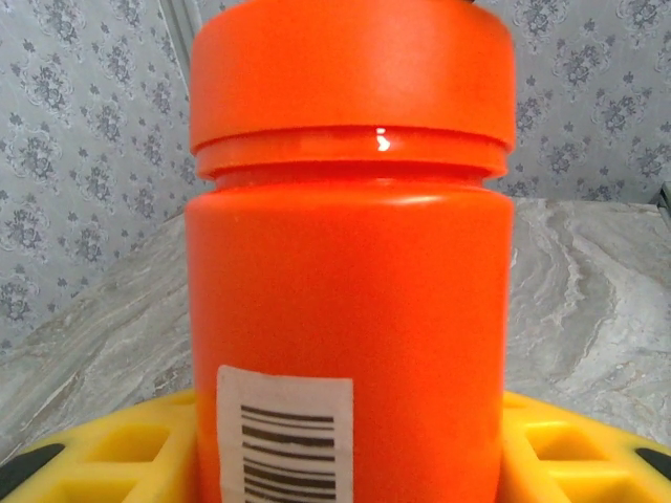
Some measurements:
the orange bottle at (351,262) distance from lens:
0.046m
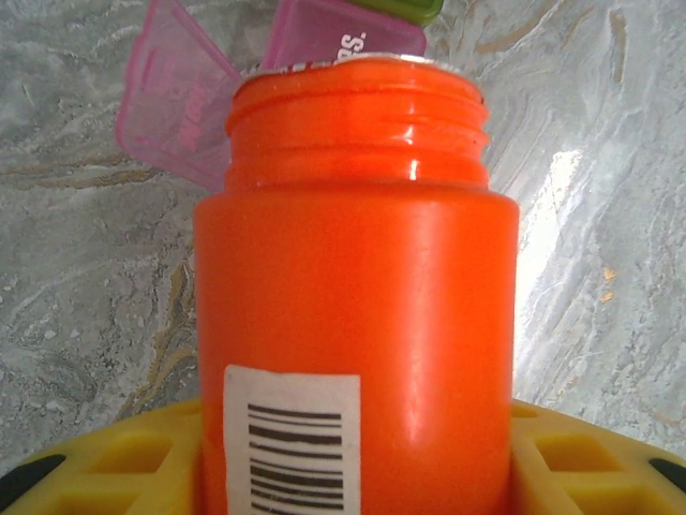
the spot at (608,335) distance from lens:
0.143m
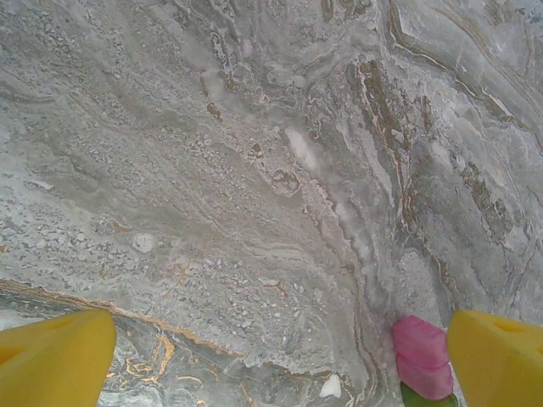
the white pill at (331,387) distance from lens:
0.250m
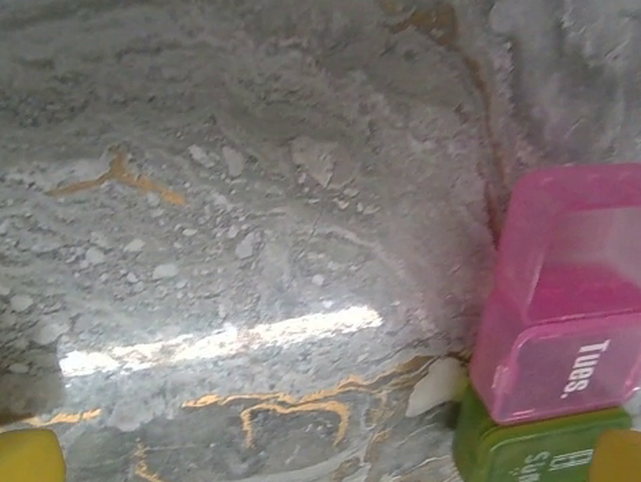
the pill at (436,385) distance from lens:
0.141m
